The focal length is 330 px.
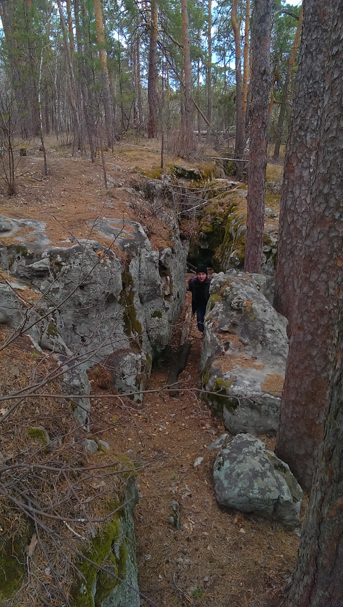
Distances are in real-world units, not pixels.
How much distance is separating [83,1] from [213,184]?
8195 mm

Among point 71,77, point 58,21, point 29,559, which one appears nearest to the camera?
point 29,559

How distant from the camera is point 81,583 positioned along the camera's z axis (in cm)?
183

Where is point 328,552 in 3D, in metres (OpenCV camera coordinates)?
(0.71, 1.12, 1.51)

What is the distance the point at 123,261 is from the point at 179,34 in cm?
1583

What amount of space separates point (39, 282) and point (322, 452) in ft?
12.9

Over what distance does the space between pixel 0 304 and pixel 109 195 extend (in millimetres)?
4512

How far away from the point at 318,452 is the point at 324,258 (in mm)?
1770

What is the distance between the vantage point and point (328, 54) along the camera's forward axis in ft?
8.08

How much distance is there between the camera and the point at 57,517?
1.60 m

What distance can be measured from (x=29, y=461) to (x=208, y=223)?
850 centimetres

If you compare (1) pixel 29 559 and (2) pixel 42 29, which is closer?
(1) pixel 29 559

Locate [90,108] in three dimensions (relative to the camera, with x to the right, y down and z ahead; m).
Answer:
(-2.20, -5.29, 9.06)

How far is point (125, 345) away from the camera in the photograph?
192 inches

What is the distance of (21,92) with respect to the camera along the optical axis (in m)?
9.16

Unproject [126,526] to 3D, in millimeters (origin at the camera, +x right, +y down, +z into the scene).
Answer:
(-328, 1628, 2439)

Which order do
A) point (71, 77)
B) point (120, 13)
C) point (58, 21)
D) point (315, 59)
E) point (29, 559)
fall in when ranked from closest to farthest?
point (29, 559)
point (315, 59)
point (71, 77)
point (120, 13)
point (58, 21)

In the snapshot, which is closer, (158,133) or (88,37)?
(88,37)

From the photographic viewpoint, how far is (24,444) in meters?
2.21

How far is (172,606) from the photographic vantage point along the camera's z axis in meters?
2.42

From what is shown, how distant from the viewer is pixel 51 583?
1.72m

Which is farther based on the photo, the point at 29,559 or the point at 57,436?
the point at 57,436

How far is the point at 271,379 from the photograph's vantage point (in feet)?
13.4
